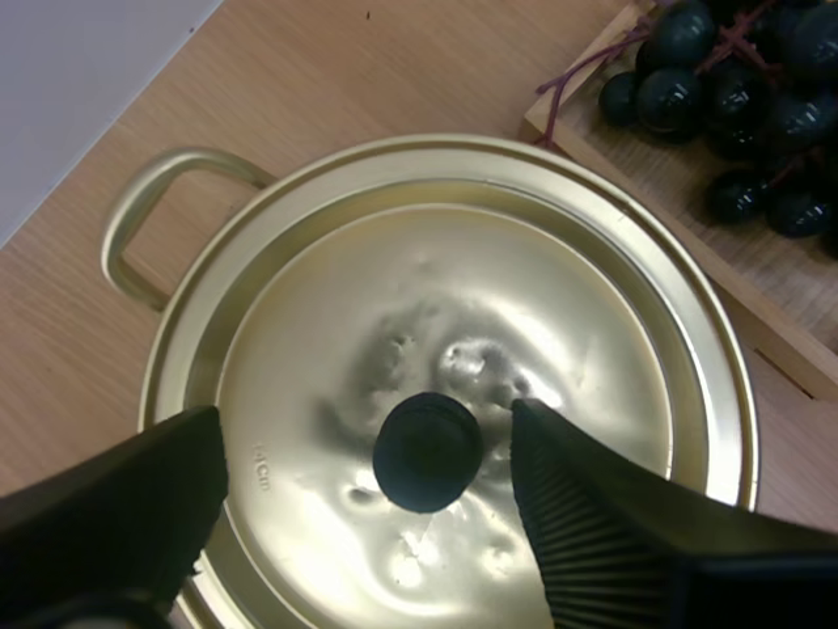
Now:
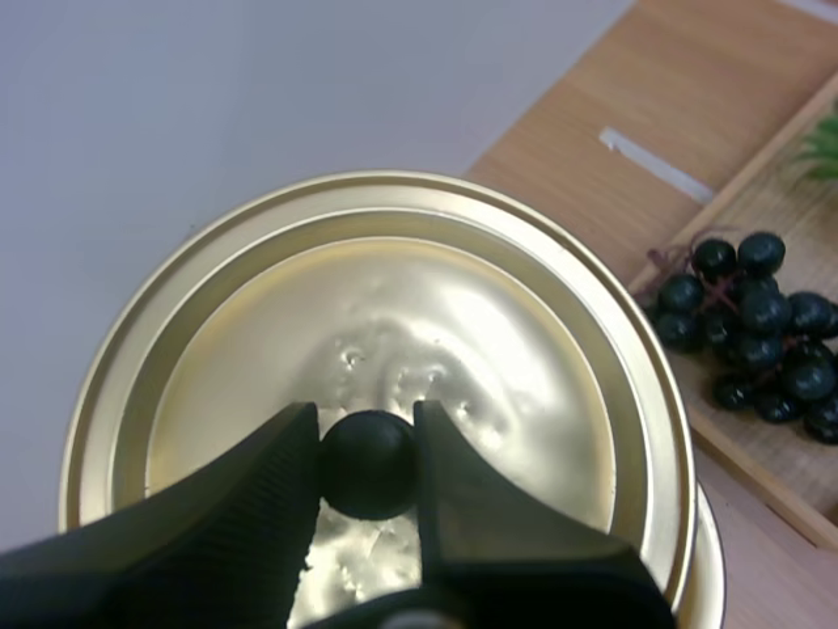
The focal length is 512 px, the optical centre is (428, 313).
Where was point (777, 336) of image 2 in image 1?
[831, 91]
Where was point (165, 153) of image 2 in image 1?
out of view
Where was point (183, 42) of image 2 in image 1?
out of view
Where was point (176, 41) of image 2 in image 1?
out of view
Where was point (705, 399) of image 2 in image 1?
[691, 211]
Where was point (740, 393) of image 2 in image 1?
[748, 197]
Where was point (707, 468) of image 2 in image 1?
hidden
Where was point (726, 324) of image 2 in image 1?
[747, 84]
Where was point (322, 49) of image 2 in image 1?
out of view
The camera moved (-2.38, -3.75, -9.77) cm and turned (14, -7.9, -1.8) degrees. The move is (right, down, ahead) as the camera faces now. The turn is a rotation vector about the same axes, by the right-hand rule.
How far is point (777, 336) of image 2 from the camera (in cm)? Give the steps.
Same point in image 1: (831, 91)
Lens distortion: small
Corrected for the turn = (831, 91) rotated by (-14, 7.9, 1.8) degrees = (928, 224)
Shift in x = 928 − 777 = 151 px
Pixels from centre = 928 − 428 = 500 px
Depth = (focal length × move right − pixels from centre × move ahead) ÷ shift = (512 × (-2.38) − 500 × (-9.77)) ÷ 151 = (-1218.56 − (-4885)) ÷ 151 = 3666.44 ÷ 151 = 24.3 cm
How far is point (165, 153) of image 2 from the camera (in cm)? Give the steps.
Same point in image 1: out of view, so can't triangulate
Depth ≈ 42.0 cm
